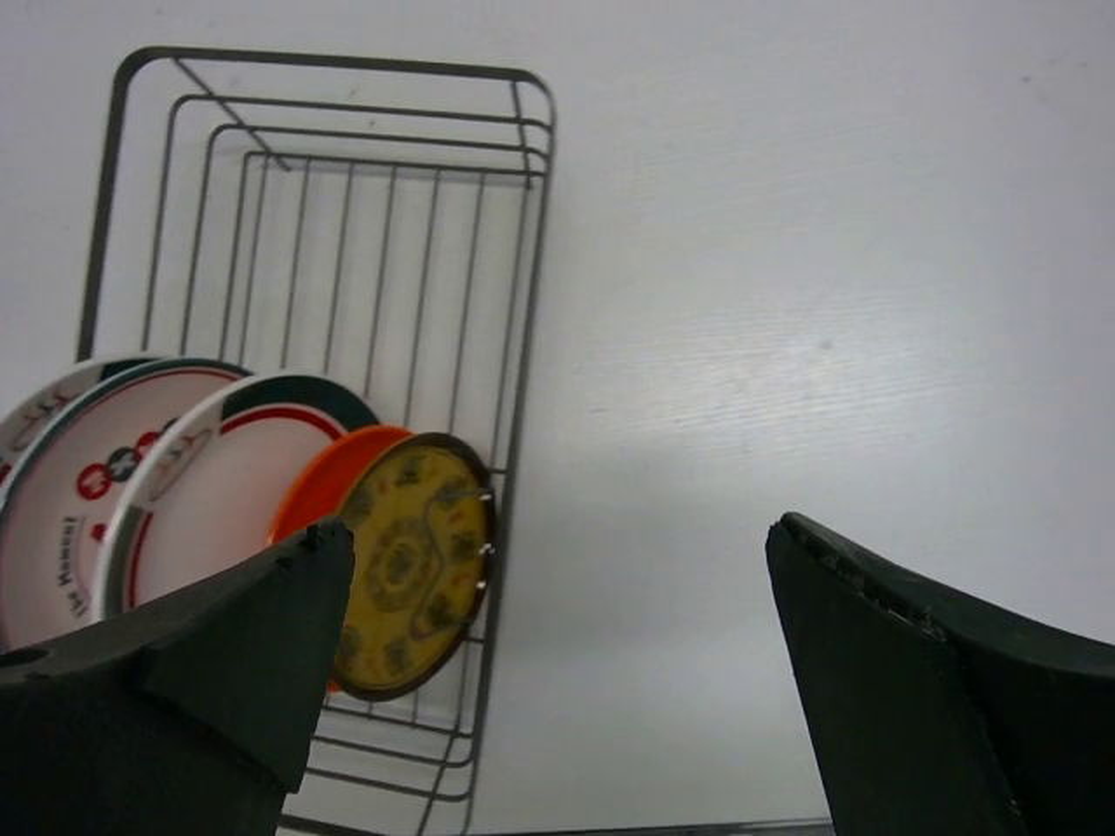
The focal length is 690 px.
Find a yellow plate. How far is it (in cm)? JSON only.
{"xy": [410, 566], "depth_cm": 39.7}
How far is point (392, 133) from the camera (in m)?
0.47
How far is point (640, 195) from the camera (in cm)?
44.8
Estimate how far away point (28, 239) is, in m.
0.49
